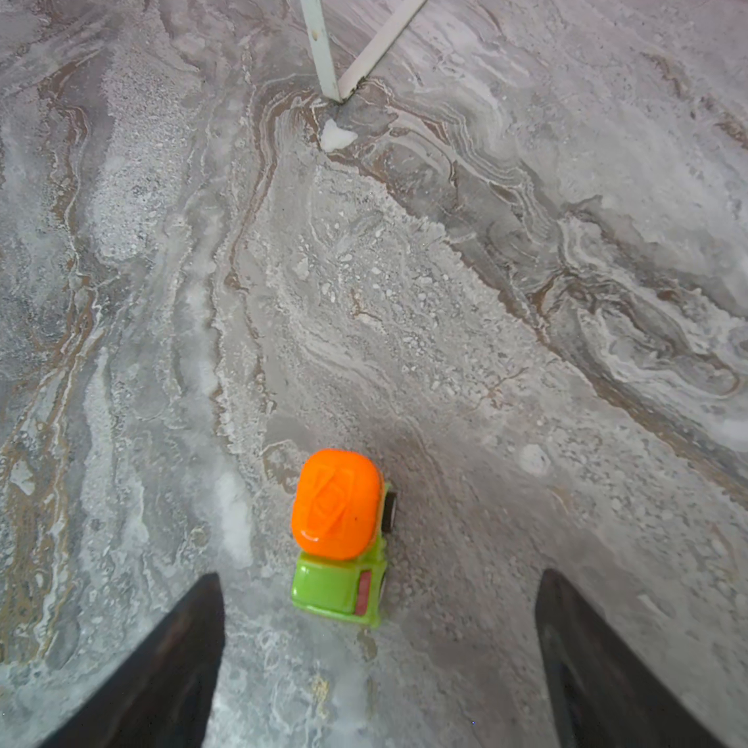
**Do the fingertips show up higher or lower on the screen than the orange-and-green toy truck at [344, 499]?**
lower

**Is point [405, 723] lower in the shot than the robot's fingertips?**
yes

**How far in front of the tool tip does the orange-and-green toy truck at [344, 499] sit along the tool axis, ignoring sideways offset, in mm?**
35

